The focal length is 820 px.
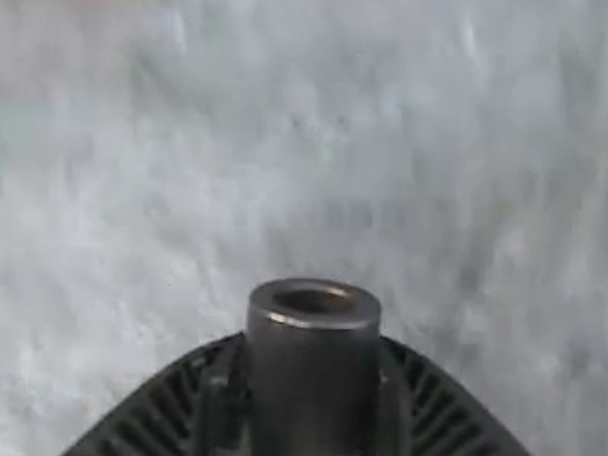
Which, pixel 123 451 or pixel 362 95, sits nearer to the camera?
pixel 123 451

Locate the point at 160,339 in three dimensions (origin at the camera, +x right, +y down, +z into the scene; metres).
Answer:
(-0.024, 0.019, 0.139)

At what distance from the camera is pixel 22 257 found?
13.8cm

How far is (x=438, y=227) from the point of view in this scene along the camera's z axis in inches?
5.47

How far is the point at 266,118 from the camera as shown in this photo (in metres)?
0.14

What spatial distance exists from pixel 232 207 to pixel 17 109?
3.8cm

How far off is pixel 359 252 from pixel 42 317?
2.12 inches

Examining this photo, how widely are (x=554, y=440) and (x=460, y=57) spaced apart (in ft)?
0.22

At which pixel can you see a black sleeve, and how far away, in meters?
(306, 420), 0.112 meters

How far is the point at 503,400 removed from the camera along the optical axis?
0.14m

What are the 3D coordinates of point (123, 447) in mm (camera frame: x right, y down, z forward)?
(-22, 27, 101)

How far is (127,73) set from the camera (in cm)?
13.7

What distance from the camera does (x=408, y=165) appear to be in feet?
0.45

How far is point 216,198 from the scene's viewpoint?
138mm

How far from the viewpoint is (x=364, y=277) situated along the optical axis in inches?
5.48

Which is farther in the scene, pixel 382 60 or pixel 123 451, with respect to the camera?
pixel 382 60
